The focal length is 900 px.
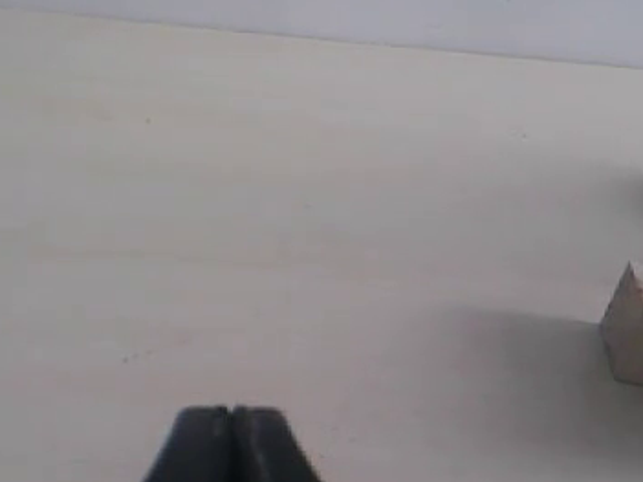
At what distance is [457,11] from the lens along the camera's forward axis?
0.686 meters

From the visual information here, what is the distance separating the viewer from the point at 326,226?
48.1 centimetres

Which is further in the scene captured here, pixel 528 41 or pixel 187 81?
pixel 528 41

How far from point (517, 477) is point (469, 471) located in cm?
1.8

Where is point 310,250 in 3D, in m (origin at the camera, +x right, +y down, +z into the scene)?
(-0.006, 0.005, 0.462)

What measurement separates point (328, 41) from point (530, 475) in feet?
1.359

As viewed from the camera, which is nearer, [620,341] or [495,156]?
[620,341]

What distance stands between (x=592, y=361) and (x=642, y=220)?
142mm

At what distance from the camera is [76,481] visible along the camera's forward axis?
0.321 metres

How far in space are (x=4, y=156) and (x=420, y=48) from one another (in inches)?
13.52

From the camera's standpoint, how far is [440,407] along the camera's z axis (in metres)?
0.383

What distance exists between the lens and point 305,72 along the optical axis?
637 millimetres

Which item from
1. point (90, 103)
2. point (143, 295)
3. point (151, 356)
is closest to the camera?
point (151, 356)

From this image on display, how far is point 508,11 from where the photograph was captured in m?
0.689

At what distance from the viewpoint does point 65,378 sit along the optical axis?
0.361 m

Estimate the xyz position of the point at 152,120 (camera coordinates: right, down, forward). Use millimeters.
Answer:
(-104, -75, 551)

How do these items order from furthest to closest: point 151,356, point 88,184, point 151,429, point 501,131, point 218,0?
point 218,0, point 501,131, point 88,184, point 151,356, point 151,429

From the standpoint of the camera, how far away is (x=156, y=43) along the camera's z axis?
2.110ft

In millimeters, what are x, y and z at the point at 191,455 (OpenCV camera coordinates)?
(-14, 24, 99)

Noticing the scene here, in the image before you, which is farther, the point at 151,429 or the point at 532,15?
the point at 532,15

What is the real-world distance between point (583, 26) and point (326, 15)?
19.1cm

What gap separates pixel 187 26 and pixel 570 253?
33.9cm

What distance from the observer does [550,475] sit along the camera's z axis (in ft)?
1.188
